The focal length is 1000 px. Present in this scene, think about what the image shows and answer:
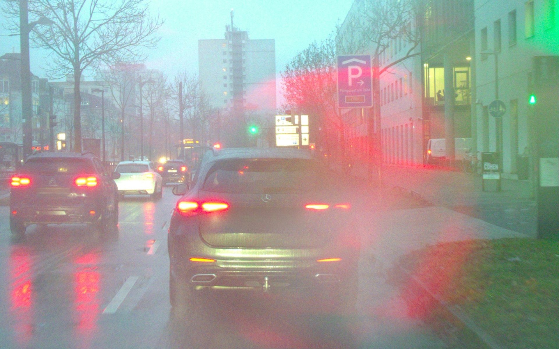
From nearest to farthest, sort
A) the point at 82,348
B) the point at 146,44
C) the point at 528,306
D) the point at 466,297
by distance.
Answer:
1. the point at 82,348
2. the point at 528,306
3. the point at 466,297
4. the point at 146,44

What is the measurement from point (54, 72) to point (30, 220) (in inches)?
991

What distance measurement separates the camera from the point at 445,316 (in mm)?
9039

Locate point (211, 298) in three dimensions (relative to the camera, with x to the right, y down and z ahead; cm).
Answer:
(-58, 111, 870)

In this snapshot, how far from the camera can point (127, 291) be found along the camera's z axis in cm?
863

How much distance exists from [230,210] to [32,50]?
26.7 m

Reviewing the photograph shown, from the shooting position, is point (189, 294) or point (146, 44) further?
point (146, 44)

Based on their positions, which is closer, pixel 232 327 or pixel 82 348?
pixel 82 348

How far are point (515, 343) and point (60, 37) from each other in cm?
3749

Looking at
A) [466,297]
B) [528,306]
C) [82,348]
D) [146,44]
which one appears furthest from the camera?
[146,44]

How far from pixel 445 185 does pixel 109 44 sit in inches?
1378

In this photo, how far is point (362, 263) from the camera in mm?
8794

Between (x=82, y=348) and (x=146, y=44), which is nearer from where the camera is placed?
(x=82, y=348)

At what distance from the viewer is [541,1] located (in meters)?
36.8

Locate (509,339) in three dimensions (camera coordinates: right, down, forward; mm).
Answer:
(1755, 1266, 7544)

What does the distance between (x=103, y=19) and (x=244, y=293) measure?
3764cm

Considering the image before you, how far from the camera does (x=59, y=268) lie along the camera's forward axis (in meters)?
18.8

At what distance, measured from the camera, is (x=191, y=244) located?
28.8 feet

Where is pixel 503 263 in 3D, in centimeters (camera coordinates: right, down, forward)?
(269, 110, 1189)

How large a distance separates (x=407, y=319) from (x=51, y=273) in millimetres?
11437

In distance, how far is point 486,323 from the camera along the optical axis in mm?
8213

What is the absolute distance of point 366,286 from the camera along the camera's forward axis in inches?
346

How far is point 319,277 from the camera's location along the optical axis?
8.78 metres
